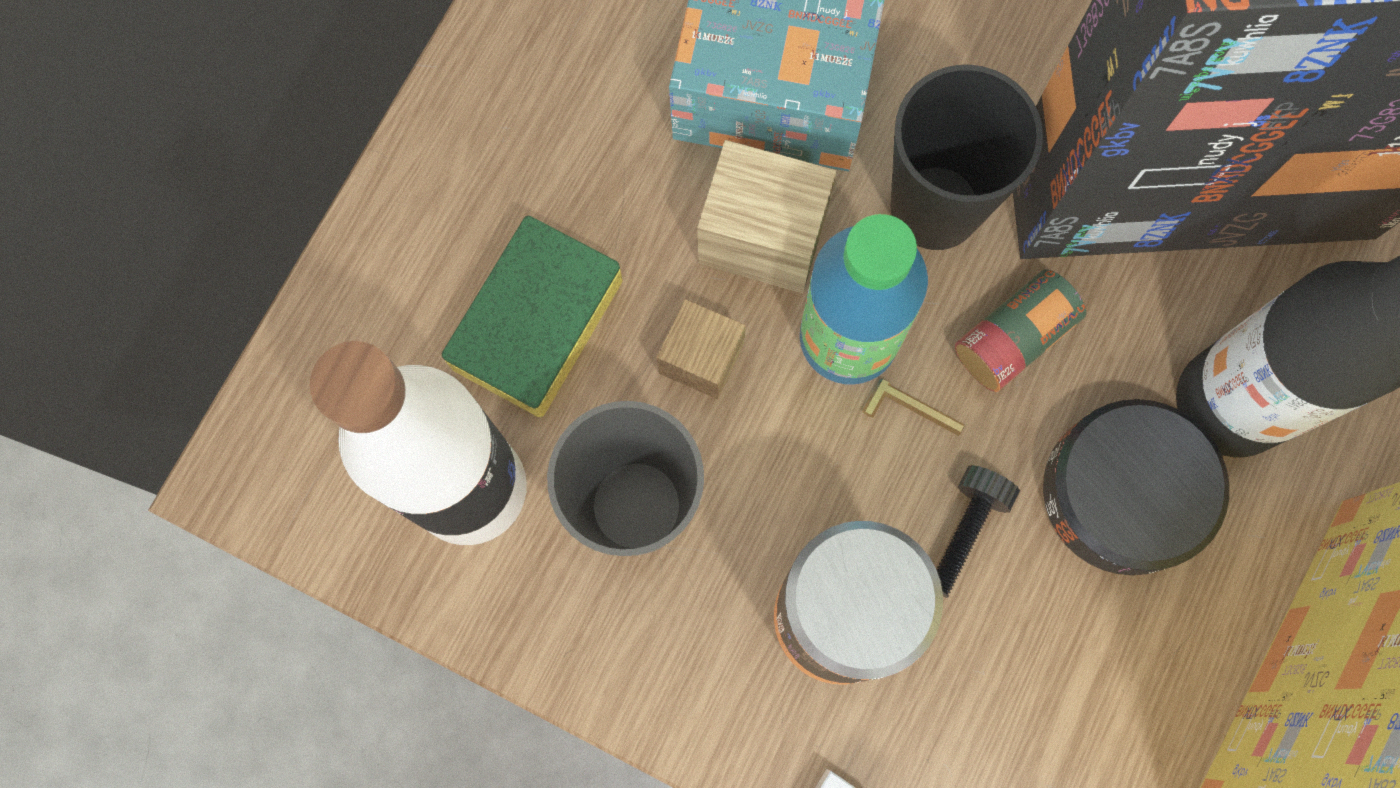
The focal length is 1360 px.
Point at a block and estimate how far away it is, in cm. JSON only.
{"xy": [701, 349], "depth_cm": 68.1}
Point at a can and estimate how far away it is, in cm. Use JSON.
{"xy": [858, 604], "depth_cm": 56.4}
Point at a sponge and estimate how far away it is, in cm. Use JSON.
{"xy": [533, 316], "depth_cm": 69.2}
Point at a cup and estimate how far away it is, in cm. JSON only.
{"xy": [625, 478], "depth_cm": 69.7}
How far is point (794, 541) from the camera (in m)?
0.69
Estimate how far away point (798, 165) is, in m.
0.68
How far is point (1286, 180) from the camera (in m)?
0.63
